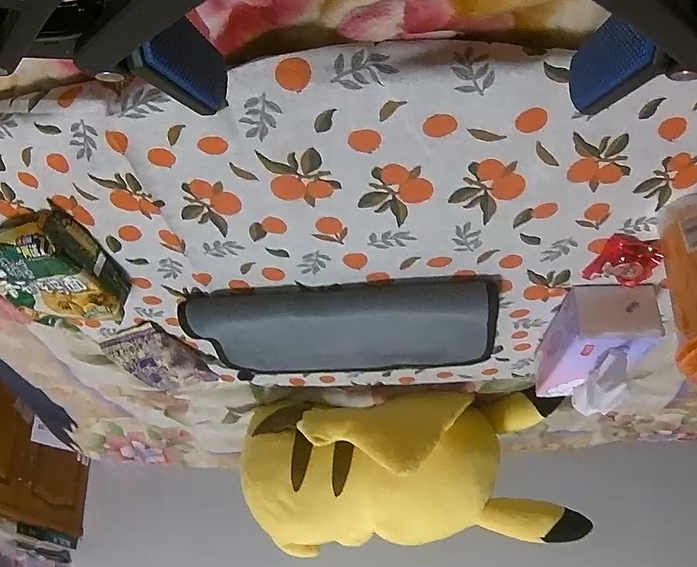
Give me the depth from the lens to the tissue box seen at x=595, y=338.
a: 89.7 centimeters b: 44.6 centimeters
b
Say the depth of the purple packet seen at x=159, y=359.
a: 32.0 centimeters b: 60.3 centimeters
b
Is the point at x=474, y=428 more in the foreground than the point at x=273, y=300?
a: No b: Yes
a
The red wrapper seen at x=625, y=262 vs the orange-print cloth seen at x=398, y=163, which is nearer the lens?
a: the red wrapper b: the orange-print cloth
b
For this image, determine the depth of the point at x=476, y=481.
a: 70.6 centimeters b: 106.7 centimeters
a
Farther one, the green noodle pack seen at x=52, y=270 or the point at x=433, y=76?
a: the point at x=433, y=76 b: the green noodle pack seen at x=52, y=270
b
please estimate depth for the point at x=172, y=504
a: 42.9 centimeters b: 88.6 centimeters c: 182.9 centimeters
c
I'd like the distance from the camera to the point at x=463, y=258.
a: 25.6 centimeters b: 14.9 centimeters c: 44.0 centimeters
c
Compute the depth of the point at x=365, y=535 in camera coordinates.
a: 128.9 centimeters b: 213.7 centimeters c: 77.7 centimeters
c
